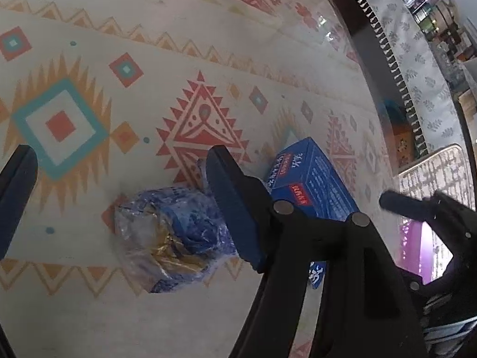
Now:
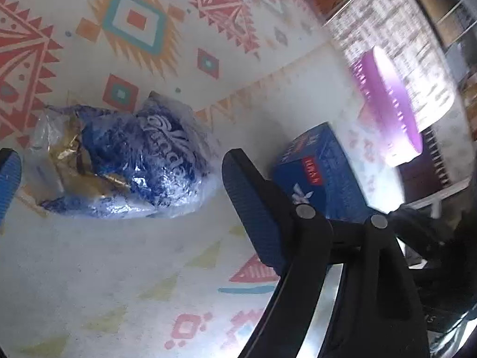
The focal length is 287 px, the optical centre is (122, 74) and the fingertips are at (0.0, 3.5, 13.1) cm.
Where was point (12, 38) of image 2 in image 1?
[221, 141]
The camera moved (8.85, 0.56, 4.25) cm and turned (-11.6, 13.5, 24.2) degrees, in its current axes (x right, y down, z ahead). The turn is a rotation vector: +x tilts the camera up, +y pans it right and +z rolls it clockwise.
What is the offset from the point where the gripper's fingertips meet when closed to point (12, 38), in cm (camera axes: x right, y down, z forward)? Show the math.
Match in image 1: (221, 141)
Lens distortion: too large to triangulate
Depth by eye ≈ 15.0 cm
Right of the camera ≈ -6.1 cm
Down from the camera ≈ -2.0 cm
Offset = (right, down, depth) − fingertips = (-6.1, -2.0, 15.0) − (0.0, 3.5, 13.1) = (-6.1, -5.5, 1.9) cm
Would closing now pinch that exact spot? no
